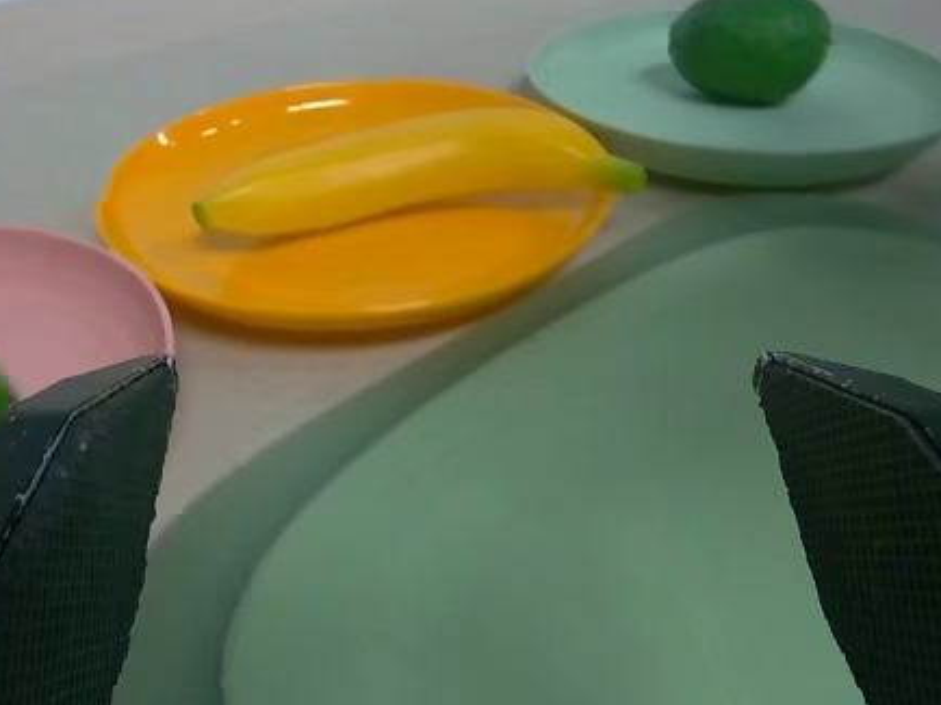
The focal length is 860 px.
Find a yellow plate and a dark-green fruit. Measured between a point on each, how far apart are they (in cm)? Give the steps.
Yellow plate: at (436, 263), depth ~ 30.5 cm
Dark-green fruit: at (749, 46), depth ~ 37.7 cm
Difference across the image ~ 17.3 cm
Depth difference = 37.7 - 30.5 = 7.2 cm
Straight-line distance = sqrt(difference across the image**2 + depth difference**2) = sqrt(17.3**2 + 7.2**2) = 18.7 cm
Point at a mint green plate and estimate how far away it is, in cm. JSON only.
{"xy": [879, 100], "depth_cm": 40.5}
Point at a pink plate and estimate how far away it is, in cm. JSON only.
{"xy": [55, 306], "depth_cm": 28.5}
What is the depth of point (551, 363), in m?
0.26
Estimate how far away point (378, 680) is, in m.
0.17
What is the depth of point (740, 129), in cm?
38.5
